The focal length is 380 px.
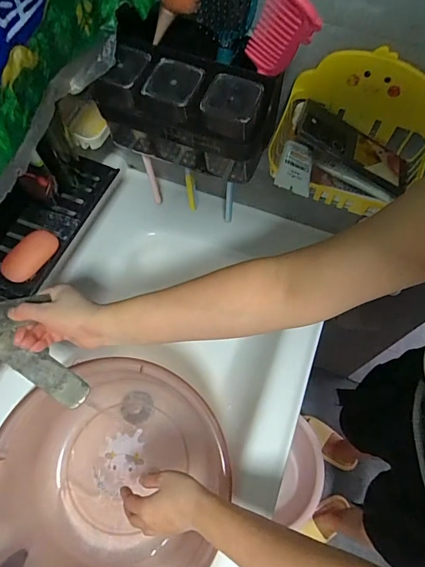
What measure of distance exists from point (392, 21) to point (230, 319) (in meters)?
0.366

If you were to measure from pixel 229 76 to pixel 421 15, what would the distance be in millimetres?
209

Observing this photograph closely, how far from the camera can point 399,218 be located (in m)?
0.307

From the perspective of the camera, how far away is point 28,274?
52.4 centimetres

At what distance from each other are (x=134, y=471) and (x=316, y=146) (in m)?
0.574

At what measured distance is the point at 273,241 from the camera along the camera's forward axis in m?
0.738

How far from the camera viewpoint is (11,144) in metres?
0.357

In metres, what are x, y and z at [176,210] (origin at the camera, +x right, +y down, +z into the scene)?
(-0.070, -0.146, 0.756)

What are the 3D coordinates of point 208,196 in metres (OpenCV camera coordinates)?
(-0.006, -0.173, 0.746)

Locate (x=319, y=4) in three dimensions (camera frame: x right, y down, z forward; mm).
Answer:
(118, -310, 406)

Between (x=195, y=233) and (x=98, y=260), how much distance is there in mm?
189

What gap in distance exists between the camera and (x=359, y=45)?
16.80 inches

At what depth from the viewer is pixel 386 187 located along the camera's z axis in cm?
46.9

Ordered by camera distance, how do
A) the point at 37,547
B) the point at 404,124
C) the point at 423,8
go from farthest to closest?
the point at 37,547 → the point at 404,124 → the point at 423,8

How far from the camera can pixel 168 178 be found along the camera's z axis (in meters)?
0.771

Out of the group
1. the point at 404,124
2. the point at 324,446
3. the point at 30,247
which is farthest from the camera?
the point at 324,446

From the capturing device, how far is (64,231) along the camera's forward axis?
22.30 inches

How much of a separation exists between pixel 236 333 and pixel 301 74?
1.091 ft

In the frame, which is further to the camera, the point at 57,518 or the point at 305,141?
the point at 57,518

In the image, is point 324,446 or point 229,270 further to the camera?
point 324,446

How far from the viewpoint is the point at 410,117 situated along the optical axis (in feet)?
1.506

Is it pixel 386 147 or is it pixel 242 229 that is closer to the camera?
pixel 386 147

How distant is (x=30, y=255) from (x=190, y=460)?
0.417 meters
